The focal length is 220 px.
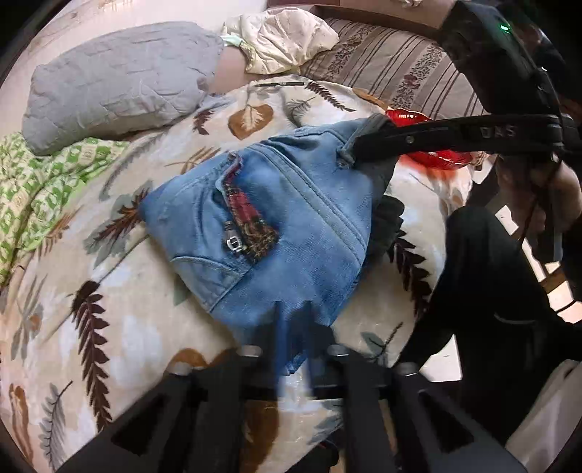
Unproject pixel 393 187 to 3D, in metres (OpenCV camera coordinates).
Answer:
(0.152, -0.091, 0.292)

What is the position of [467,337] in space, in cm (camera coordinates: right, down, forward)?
(26.1, 12.8, 23.3)

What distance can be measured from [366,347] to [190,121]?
527 mm

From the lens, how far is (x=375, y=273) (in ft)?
0.72

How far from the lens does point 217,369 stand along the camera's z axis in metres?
0.07

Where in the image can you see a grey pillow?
(120, 83)

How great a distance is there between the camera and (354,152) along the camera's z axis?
13.4 centimetres

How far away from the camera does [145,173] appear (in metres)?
0.31

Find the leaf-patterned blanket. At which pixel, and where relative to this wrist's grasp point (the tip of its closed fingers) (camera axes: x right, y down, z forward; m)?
(109, 291), offset (-0.207, 0.012, 0.062)

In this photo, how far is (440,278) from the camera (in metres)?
0.26

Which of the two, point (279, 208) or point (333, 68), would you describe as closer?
point (279, 208)

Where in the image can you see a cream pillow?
(283,40)

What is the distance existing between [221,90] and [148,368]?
2.386 feet

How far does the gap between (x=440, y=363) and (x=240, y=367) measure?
730 millimetres

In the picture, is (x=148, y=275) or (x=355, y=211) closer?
(x=355, y=211)

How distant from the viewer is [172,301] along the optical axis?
0.637 feet

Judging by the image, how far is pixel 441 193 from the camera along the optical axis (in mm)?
302

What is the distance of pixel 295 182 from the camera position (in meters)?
0.15

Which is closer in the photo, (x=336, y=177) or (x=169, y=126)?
(x=336, y=177)

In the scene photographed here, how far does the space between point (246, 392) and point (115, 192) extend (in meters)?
0.39

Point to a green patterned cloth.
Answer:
[39,181]
